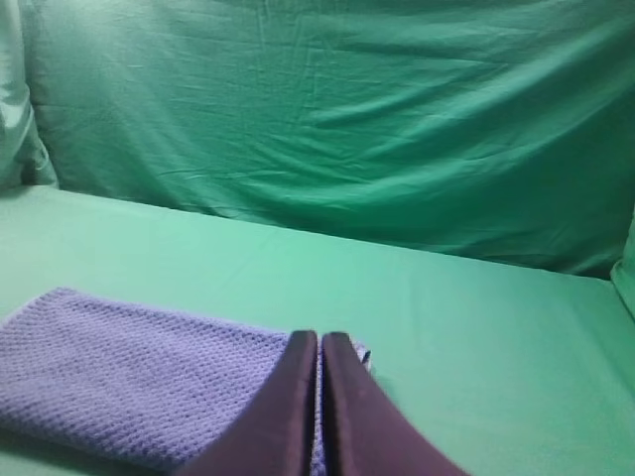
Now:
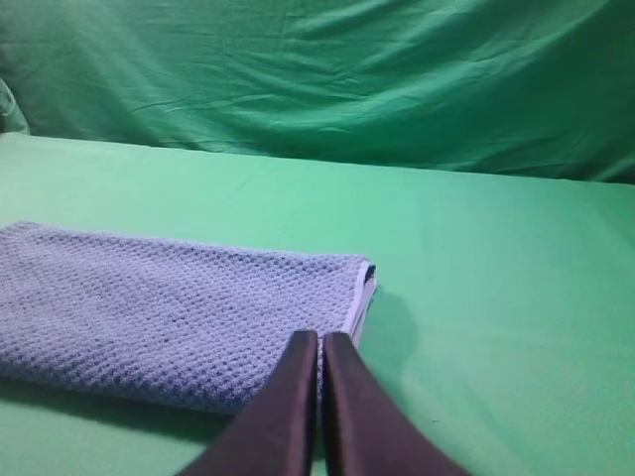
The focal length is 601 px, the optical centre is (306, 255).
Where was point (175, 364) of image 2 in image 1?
[195, 440]
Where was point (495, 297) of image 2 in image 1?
[469, 388]
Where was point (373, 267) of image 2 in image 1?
[368, 352]
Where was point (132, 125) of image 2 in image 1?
[154, 187]
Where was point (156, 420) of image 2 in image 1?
out of view
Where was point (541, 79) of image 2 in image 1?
[526, 181]
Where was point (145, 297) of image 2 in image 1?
[169, 370]
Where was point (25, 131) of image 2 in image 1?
[54, 185]
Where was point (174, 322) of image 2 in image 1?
[194, 398]
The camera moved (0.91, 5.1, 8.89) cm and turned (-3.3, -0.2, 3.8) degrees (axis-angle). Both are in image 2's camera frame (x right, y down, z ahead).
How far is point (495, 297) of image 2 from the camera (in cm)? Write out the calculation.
In image 1: (469, 388)
Lens distortion: small
Corrected for the turn = (469, 388) rotated by (3.3, 0.2, -3.8) degrees = (477, 341)
Shift in y = 341 - 297 = 44 px
Pixels from centre = 341 - 255 = 86 px
Depth = (focal length * move down - pixels from centre * move ahead) / shift = (601 * 5.1 - 86 * 8.89) / 44 = (3065.1 - 764.54) / 44 = 2300.56 / 44 = 52.3 cm
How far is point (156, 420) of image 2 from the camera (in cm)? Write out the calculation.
In image 1: out of view, so can't triangulate
Estimated depth: about 40.1 cm
